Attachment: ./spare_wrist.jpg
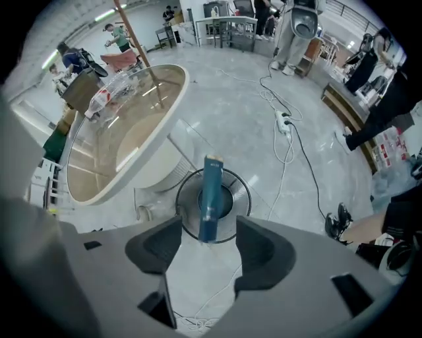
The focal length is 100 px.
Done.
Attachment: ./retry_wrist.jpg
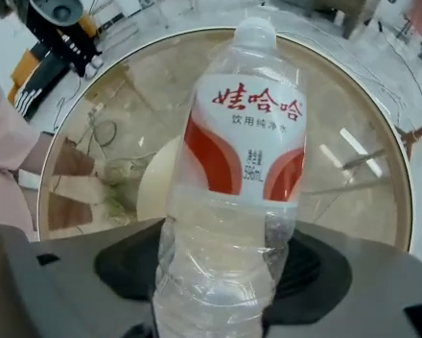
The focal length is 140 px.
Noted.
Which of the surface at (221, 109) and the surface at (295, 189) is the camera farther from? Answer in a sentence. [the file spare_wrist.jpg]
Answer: The surface at (221, 109) is further away.
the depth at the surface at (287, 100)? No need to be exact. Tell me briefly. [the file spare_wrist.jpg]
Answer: 743 mm, roughly.
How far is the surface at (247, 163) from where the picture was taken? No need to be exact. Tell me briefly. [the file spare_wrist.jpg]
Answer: 590 mm or so.
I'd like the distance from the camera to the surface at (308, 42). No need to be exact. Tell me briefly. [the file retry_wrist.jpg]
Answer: 647 mm.
